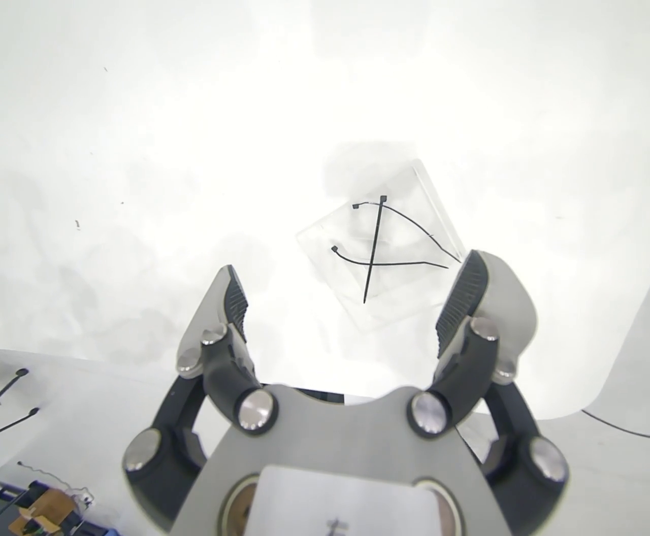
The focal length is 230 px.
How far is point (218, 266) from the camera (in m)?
0.233
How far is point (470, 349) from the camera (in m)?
0.070
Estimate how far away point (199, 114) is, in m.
0.181
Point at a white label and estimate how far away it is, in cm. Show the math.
Pixel: (294, 501)
Edge pixels: (253, 500), (436, 500)
Size in the image = 436 - 253 = 183 px
Physical size: about 3.7 cm
Distance from the camera = focal length * physical size / size in the image = 230 * 3.7 / 183 = 4.7 cm
